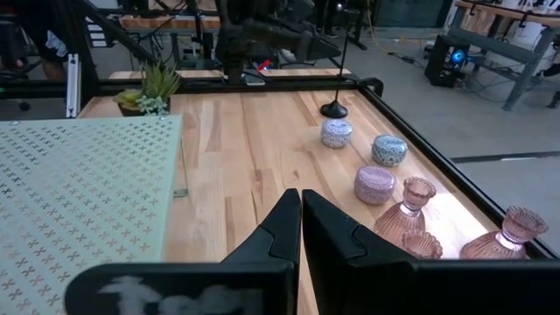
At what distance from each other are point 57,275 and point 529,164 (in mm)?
2711

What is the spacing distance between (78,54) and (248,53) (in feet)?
1.323

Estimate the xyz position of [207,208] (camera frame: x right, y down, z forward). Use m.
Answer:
(-0.107, 0.081, 0.431)

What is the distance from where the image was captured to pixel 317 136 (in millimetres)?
617

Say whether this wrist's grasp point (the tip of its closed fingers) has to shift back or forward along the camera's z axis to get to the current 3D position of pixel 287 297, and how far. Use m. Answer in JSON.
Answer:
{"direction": "back", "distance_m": 0.074}

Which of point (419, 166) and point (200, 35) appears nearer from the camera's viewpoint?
point (419, 166)

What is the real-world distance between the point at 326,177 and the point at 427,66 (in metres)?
3.549

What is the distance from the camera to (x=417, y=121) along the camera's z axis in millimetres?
2504

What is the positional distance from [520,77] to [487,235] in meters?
3.211

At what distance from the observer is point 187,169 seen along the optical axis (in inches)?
19.89

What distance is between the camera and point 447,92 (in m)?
3.077

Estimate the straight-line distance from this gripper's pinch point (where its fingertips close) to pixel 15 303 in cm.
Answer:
20.0

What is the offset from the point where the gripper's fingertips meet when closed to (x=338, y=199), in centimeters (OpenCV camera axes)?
(8.6, 5.3, 35.3)

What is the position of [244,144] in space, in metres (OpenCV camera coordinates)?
(-0.069, -0.021, 0.578)

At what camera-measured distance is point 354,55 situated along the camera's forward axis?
3.997 meters

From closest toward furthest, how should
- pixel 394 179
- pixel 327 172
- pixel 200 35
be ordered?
1. pixel 394 179
2. pixel 327 172
3. pixel 200 35

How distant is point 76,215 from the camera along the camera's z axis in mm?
233

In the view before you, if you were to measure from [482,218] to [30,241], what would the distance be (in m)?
0.558

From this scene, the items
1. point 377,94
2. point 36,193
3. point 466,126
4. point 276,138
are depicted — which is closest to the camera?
point 36,193

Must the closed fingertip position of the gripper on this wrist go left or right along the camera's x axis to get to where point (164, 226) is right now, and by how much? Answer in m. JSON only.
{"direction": "left", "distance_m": 0.103}

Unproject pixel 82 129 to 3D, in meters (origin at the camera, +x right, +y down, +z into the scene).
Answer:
(-0.235, -0.030, 0.339)

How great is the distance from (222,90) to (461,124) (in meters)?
2.469

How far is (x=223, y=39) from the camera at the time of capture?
0.724 metres

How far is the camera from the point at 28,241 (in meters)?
0.210

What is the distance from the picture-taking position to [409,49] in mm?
4318

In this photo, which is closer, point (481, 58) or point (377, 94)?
point (377, 94)

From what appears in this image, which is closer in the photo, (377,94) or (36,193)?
(36,193)
